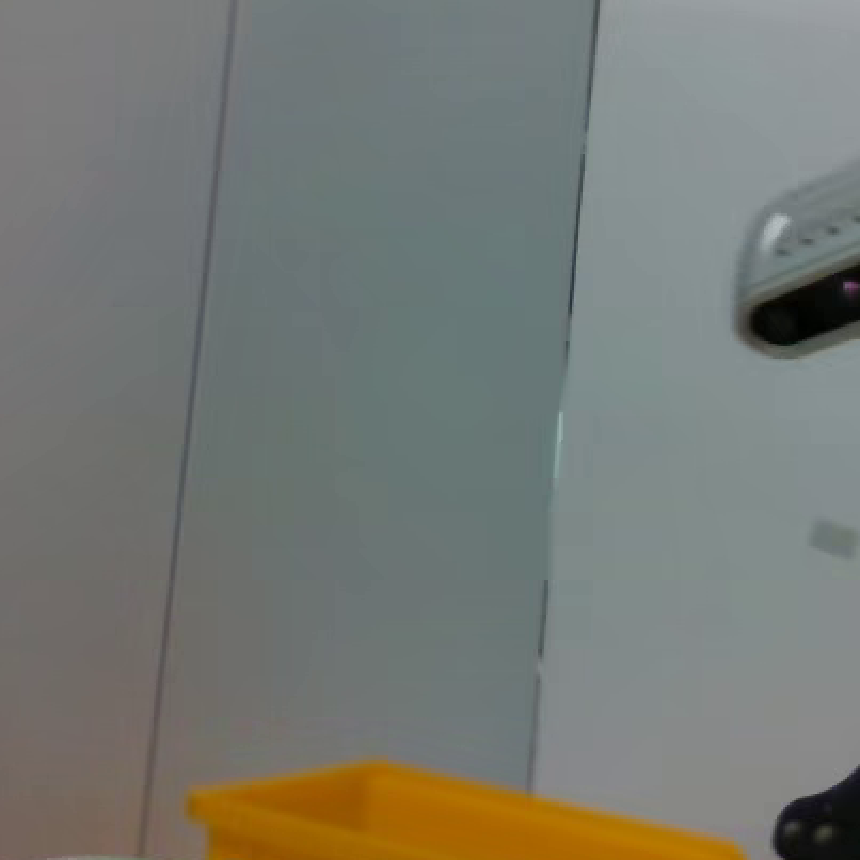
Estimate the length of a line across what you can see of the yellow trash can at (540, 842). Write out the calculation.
Real size ≈ 21.3 cm
Edge pixels: (210, 842), (724, 842)
Apparent size = 724 - 210 = 514 px
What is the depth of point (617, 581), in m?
0.961
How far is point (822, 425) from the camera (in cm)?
92.7
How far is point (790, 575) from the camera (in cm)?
92.4
